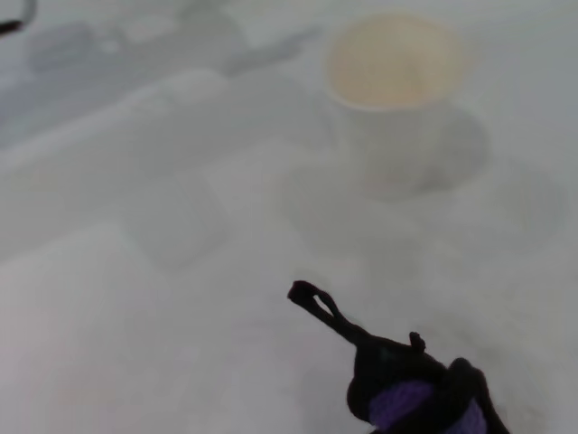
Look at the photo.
point [277, 304] distance to camera = 31.2 cm.
point [298, 28] depth (from camera) = 45.1 cm.
depth of point [126, 410] = 28.6 cm.
range to point [23, 205] = 36.9 cm.
point [344, 248] depth value = 32.9 cm.
estimated depth of point [73, 188] = 37.4 cm.
sensor-to-point [98, 326] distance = 31.4 cm.
point [23, 205] to point [126, 410] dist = 16.6 cm.
